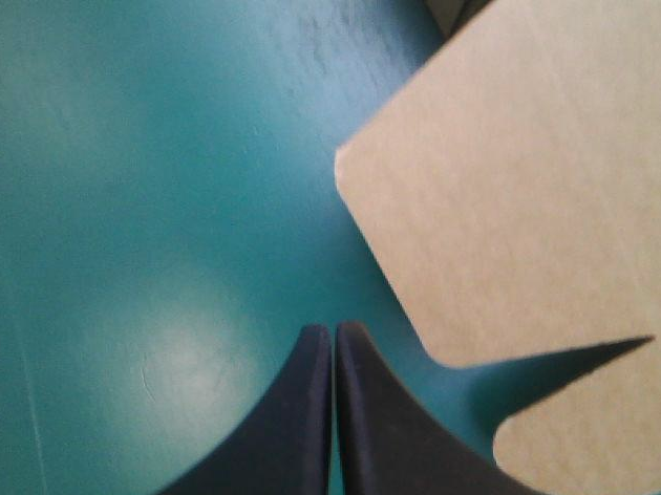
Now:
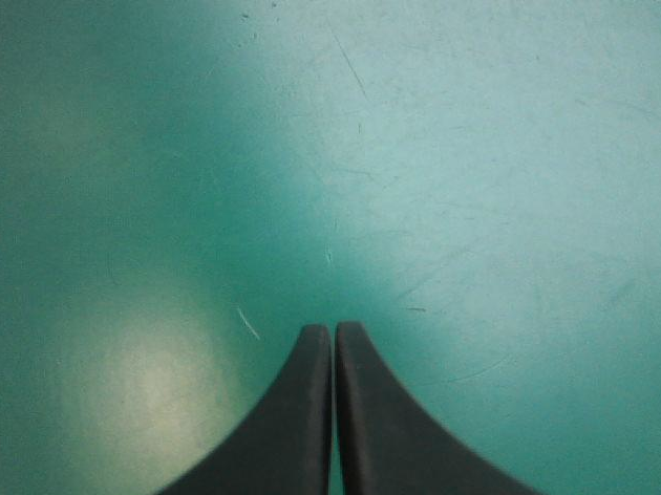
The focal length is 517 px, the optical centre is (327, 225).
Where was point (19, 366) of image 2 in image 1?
[73, 477]
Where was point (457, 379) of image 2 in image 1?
hidden
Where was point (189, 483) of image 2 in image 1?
on the gripper
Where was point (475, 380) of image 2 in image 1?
hidden
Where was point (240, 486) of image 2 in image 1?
on the gripper
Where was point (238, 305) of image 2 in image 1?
hidden
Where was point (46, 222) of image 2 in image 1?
[79, 349]
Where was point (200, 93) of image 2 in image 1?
[203, 218]
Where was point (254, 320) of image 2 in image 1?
hidden
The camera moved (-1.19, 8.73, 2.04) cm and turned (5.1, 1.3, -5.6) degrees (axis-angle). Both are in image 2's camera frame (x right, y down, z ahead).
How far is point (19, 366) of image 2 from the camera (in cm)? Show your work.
Match in image 1: (73, 477)
Lens distortion: small
Corrected for the turn = (73, 477) rotated by (-5.1, -1.3, 5.6) degrees = (18, 511)
Shift in y = 511 - 366 = 145 px
Pixels from centre = 511 - 225 = 286 px
Depth = (focal length * move down - pixels from centre * move ahead) / shift = (517 * 8.73 - 286 * 2.04) / 145 = (4513.41 - 583.44) / 145 = 3929.97 / 145 = 27.1 cm
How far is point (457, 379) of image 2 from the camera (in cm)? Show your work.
Match in image 1: hidden, so can't triangulate
Depth ~ 25.9 cm
